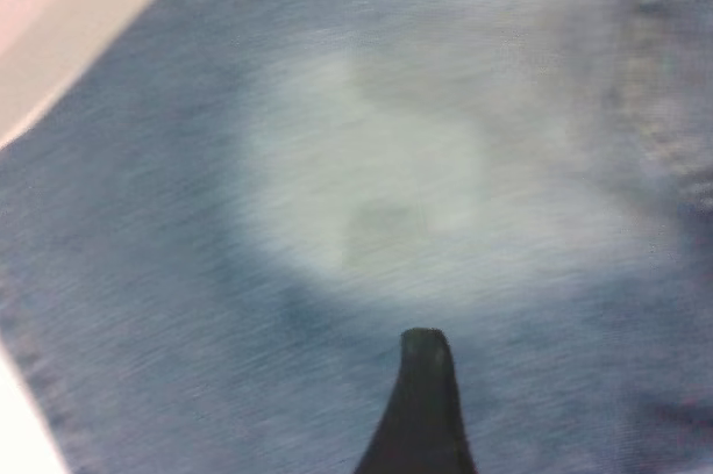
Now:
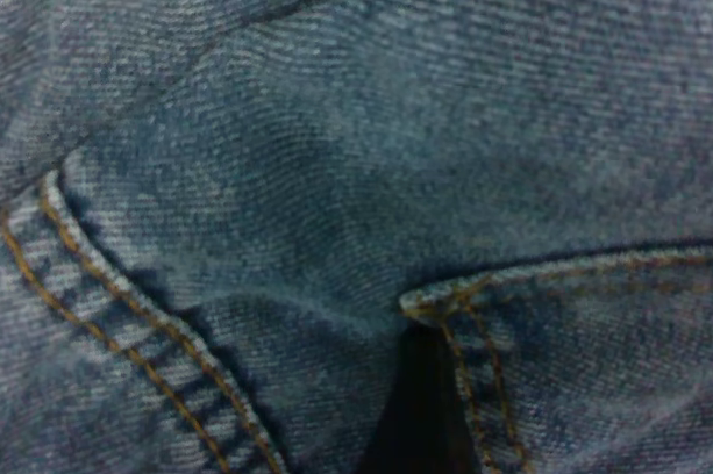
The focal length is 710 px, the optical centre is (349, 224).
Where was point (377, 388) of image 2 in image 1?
out of view
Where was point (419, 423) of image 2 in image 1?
on the gripper
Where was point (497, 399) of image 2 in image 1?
out of view
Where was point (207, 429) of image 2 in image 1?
out of view
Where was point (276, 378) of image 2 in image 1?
out of view
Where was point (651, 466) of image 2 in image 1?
out of view
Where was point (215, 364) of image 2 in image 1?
out of view
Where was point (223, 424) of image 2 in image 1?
out of view
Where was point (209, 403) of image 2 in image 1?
out of view
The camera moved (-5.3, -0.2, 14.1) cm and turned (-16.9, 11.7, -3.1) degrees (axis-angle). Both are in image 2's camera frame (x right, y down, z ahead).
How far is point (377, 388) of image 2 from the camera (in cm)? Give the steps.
Match in image 1: out of view, so can't triangulate
Depth: about 12.1 cm
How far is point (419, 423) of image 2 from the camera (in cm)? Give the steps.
Match in image 1: it moves with the camera, so can't triangulate
Depth: about 9.5 cm
